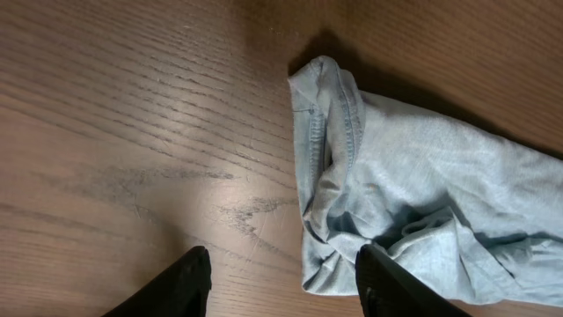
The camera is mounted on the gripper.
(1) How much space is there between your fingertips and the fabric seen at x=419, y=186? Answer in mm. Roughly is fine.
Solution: approximately 150 mm
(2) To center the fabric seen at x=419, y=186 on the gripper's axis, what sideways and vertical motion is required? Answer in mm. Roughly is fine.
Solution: 99 mm right, 37 mm down
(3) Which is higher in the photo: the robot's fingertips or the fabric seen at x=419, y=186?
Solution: the fabric seen at x=419, y=186
